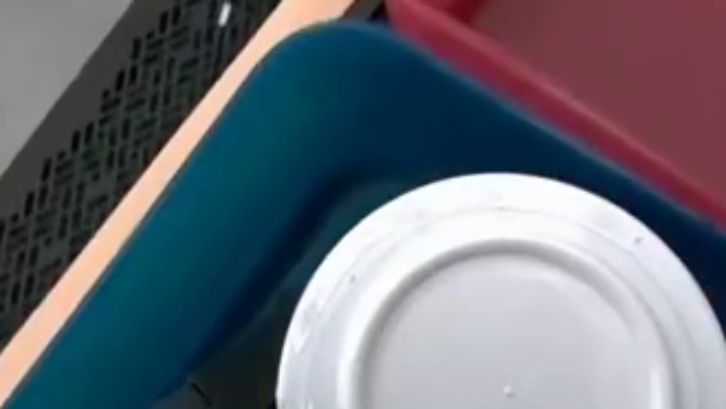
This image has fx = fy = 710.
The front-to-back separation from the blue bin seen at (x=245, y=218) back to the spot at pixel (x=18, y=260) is 32.9 cm.
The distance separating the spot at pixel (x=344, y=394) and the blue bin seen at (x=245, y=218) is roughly 8.9 cm.
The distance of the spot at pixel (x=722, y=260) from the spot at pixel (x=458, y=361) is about 7.1 cm.
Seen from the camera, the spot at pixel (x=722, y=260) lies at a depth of 11.7 cm.
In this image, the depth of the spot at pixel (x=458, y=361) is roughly 7.0 cm.
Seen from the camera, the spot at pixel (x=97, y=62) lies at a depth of 51.2 cm.
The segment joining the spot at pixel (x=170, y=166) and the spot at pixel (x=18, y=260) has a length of 33.6 cm.
